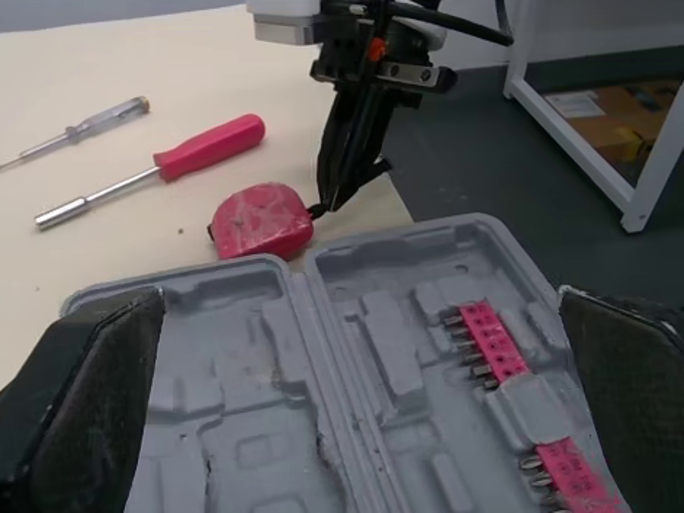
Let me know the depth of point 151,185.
38.5 cm
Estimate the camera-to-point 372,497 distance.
22.1 cm
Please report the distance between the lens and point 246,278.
30.3 cm
